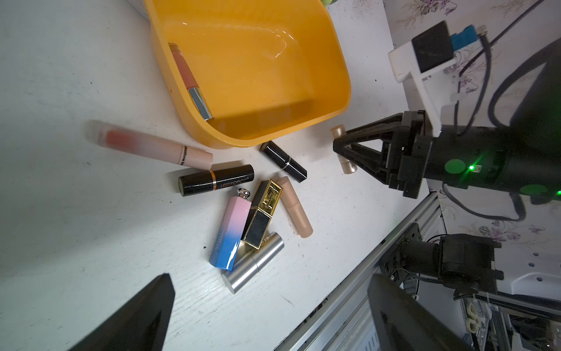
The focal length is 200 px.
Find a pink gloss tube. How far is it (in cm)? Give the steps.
Position in the image: (115, 138)
Edge pixels: (153, 158), (158, 137)
Apparent span = √((158 - 153)² + (158 - 137)²) = 22 px
Actual span ≈ 1.9 cm
Depth = focal length · actual span / apparent span = 200 · 1.9 / 22 = 17.3 cm
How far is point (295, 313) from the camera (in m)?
0.262
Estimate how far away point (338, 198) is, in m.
0.344
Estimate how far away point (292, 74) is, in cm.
31.2
